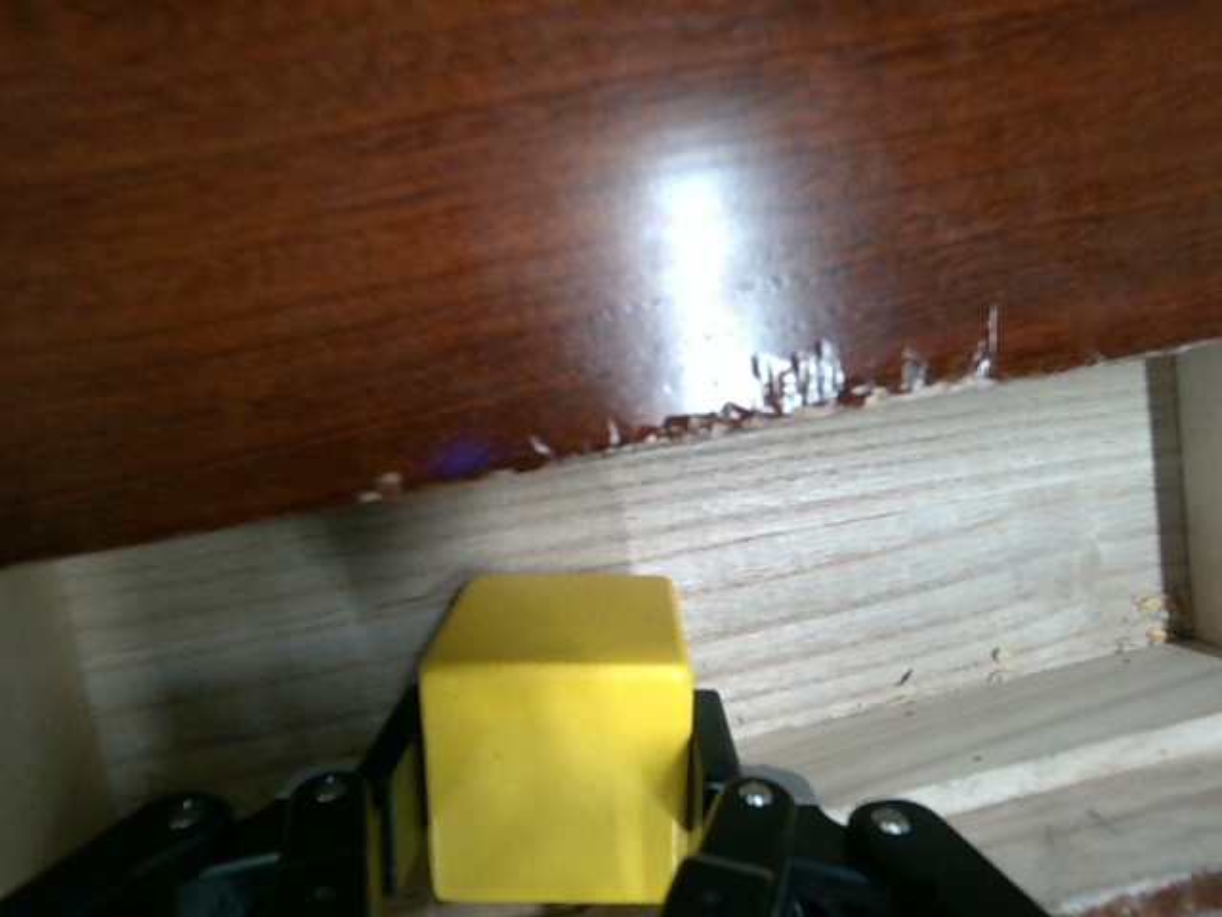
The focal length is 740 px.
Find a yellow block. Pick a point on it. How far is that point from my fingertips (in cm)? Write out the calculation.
Where the fingertips would meet: pixel (567, 730), depth: about 16.4 cm
Yellow block: pixel (554, 677), depth: about 13.4 cm
Forward = object depth - fingertip depth = 13.4 - 16.4 = -3.0 cm
Right of the fingertips: about 0.0 cm
Down from the fingertips: about -2.1 cm
Straight-line distance = sqrt(forward^2 + right^2 + down^2) = sqrt((-3.0)^2 + 0.0^2 + (-2.1)^2) = 3.7 cm
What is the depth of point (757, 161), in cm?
10.7
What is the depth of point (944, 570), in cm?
20.9
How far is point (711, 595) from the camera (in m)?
0.200
